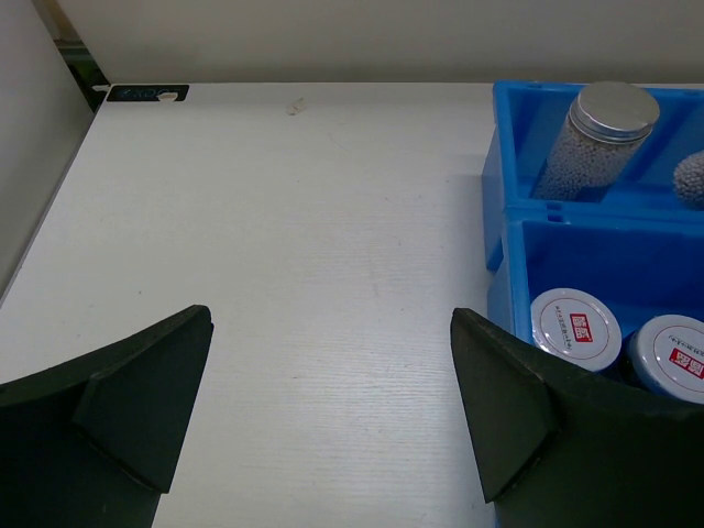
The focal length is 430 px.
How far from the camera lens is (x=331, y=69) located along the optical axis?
58.3 centimetres

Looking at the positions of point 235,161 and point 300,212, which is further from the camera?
point 235,161

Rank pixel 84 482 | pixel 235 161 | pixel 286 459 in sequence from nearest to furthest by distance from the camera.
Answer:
pixel 84 482 < pixel 286 459 < pixel 235 161

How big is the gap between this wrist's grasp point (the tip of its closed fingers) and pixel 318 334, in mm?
253

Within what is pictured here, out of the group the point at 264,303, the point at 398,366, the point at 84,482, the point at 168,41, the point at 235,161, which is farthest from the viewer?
the point at 168,41

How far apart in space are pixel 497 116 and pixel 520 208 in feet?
0.345

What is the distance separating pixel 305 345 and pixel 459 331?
0.268m

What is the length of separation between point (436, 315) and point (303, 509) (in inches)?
7.81

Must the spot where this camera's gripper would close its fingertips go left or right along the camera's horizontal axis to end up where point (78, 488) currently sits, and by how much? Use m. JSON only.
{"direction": "left", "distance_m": 0.043}

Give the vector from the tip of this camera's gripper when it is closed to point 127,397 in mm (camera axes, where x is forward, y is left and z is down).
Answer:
(-54, 43, 12)

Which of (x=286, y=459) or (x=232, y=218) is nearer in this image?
(x=286, y=459)

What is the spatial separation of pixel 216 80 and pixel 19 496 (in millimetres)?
629

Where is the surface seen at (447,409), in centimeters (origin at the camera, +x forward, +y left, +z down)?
(36.0, -8.6, 11.8)

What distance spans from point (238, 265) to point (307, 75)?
1.016ft

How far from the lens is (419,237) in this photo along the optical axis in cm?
44.8

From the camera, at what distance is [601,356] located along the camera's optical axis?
10.88 inches

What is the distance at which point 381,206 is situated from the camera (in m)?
0.471

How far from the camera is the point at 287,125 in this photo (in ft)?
1.774

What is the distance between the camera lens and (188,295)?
1.393 feet

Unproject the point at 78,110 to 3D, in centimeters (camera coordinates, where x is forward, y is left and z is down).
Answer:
(59.9, 37.2, -22.1)

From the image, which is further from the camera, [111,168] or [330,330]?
[111,168]

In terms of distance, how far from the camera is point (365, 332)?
39.8 cm

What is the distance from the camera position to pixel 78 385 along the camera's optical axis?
80 mm

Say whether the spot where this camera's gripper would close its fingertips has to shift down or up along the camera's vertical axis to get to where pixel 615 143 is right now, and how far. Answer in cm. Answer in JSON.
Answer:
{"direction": "up", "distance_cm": 11.0}

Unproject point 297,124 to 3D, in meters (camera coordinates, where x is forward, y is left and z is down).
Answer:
(0.541, 0.058, -0.180)

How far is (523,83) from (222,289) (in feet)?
1.138

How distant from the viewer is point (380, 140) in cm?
52.2
